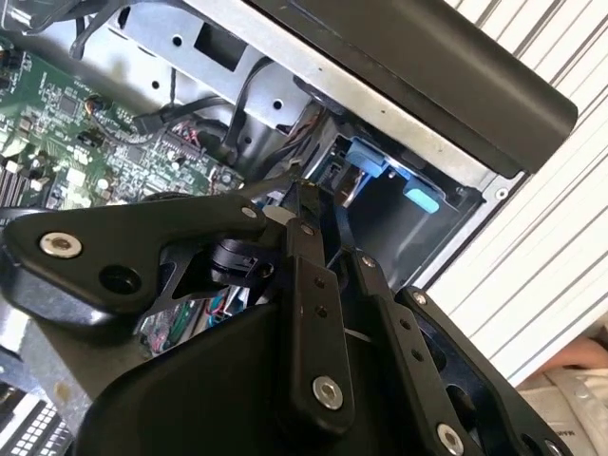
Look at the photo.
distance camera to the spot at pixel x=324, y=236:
5.7 in
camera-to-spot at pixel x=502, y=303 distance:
15.1 in
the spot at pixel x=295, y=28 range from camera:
5.1 in
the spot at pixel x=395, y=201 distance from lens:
9.7 in
